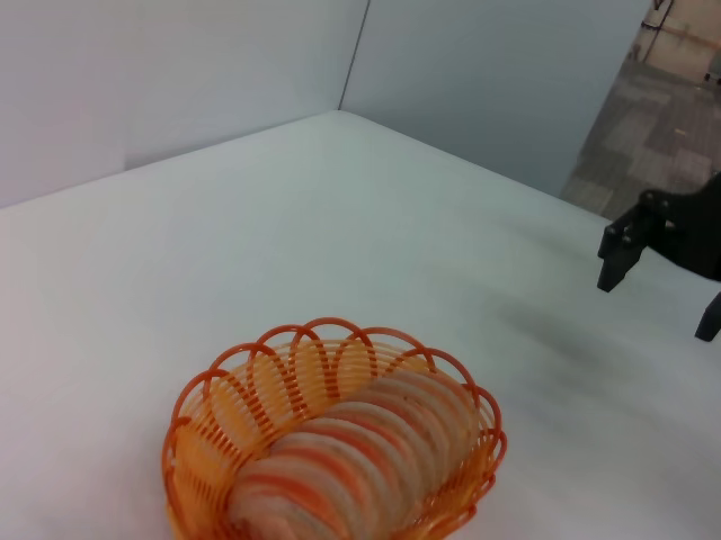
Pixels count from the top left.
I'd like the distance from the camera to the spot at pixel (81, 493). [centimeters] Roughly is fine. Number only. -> 30
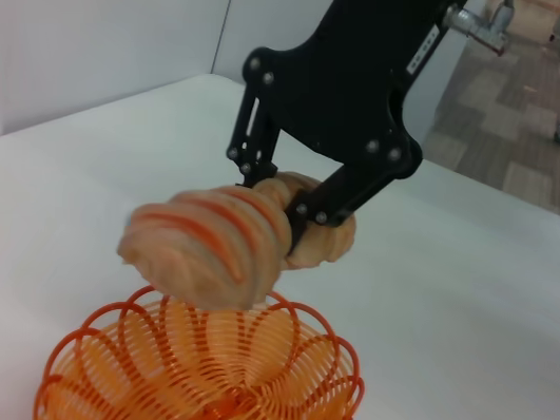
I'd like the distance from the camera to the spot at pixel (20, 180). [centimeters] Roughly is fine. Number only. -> 49
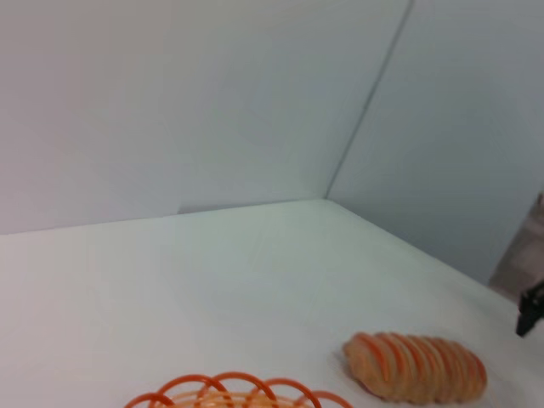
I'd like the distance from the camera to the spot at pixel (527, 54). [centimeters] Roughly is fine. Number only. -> 78
